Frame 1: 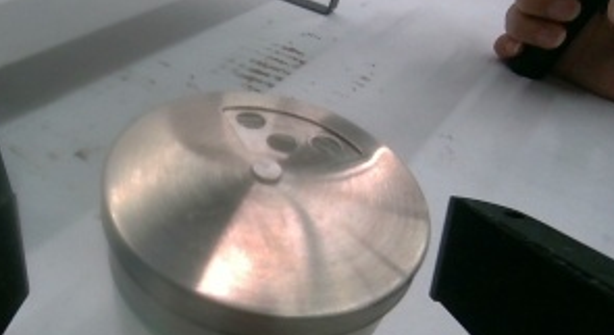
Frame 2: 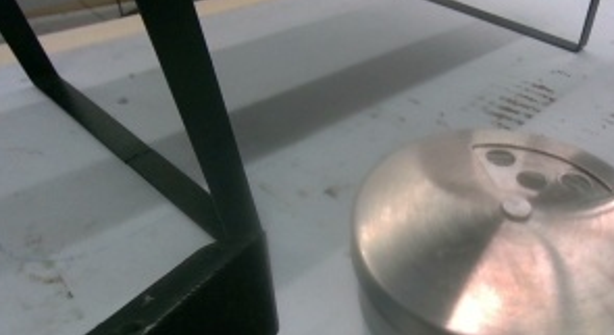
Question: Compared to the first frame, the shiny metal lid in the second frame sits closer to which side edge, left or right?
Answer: right

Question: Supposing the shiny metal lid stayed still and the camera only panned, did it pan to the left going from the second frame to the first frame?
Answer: no

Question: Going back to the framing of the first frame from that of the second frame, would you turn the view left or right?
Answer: right

